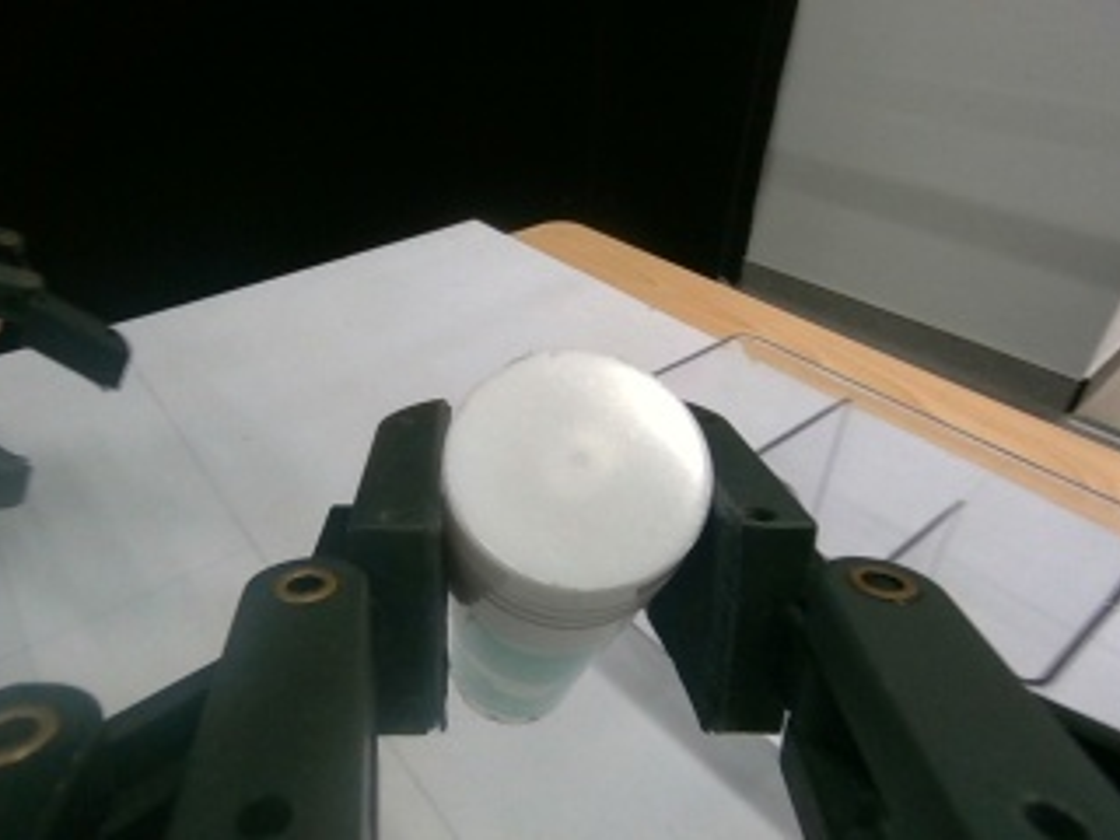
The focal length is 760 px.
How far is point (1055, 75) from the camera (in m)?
1.19
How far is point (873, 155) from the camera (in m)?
1.46
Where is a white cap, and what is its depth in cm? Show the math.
Position in the image: (575, 446)
Edges: (447, 446), (699, 530)
Apparent size = √((699 - 447)² + (530 - 446)²) = 266 px
Physical size ≈ 2.8 cm
Depth = focal length × physical size / apparent size = 760 × 2.8 / 266 = 8.0 cm
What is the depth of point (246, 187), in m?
0.93
